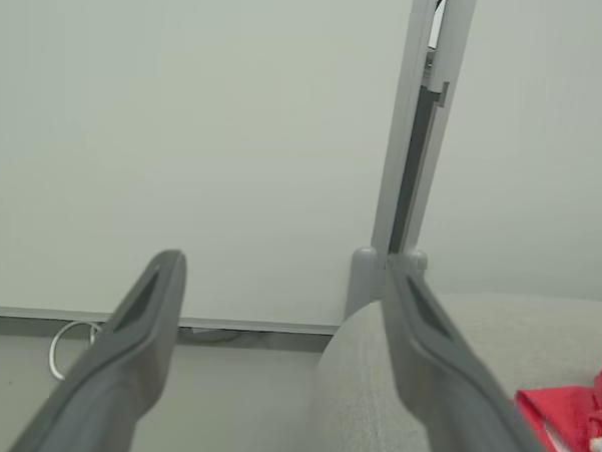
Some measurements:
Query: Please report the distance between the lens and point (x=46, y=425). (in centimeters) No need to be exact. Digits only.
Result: 7
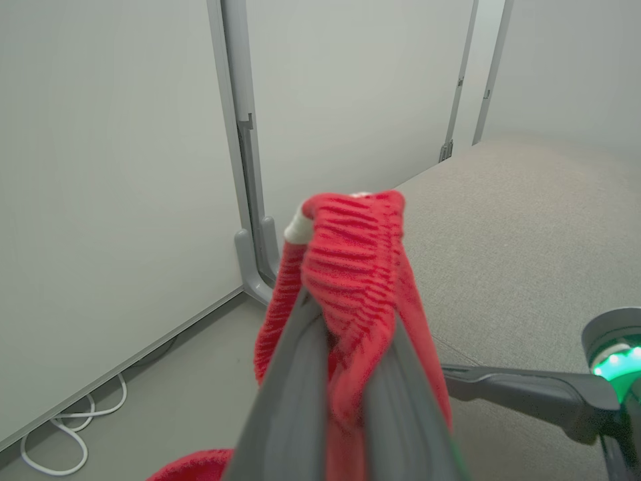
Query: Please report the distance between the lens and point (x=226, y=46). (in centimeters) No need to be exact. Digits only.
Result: 61
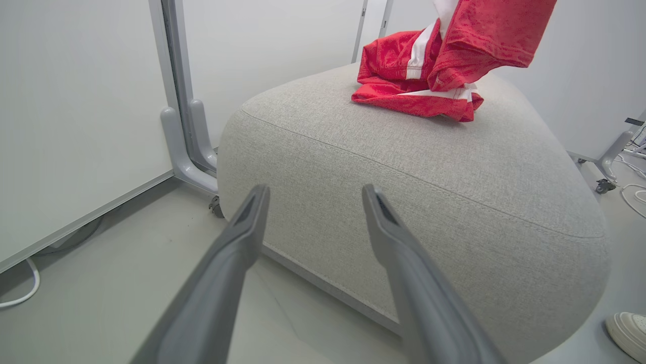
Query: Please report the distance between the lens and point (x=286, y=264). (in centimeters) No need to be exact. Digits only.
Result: 47
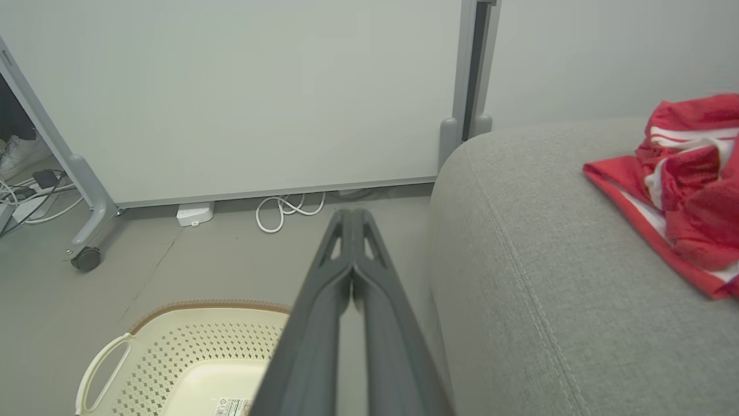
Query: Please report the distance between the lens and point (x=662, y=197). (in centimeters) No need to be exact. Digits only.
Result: 26
